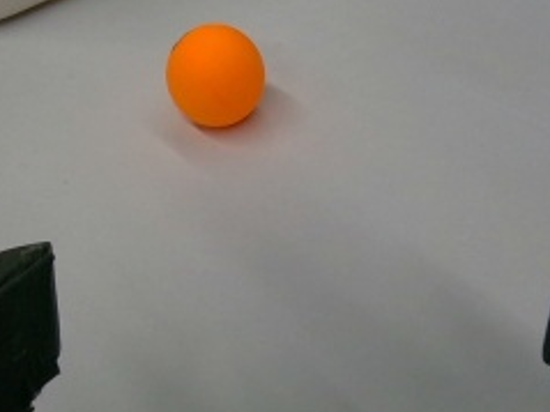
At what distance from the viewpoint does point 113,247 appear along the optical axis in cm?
17.5

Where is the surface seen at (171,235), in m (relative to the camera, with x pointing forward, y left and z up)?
(0.178, 0.037, -0.011)

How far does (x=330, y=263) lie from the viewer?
6.59 inches

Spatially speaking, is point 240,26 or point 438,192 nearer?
point 438,192

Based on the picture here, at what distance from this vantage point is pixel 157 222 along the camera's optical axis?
0.598 feet

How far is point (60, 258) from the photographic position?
0.173 meters

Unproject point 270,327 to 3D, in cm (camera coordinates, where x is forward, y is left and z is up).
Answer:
(15.3, 0.2, -3.7)

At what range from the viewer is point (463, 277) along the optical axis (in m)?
0.162

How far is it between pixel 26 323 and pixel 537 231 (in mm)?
162

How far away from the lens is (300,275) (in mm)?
165

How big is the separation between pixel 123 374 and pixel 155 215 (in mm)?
61

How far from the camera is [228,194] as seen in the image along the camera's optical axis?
18.9cm

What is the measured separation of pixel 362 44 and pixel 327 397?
175 mm

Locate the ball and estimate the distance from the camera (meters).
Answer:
(215, 74), 0.189 meters

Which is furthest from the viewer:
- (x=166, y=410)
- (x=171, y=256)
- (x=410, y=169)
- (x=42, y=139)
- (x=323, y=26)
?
(x=323, y=26)

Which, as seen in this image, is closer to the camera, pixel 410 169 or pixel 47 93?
pixel 410 169

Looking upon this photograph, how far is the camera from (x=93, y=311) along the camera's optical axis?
0.158 meters

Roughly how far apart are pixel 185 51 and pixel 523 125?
0.137 metres
